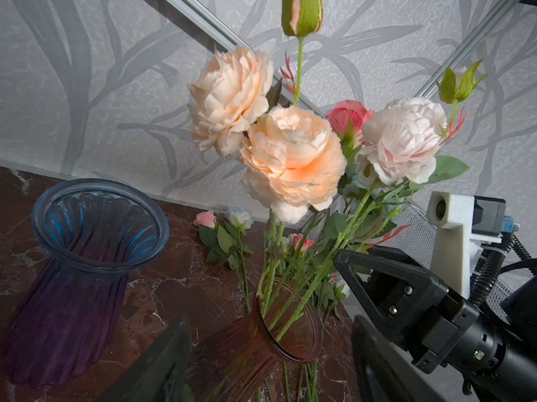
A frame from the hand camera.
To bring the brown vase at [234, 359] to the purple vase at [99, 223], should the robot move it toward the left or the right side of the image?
left
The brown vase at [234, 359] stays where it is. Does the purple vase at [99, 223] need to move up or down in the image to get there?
down
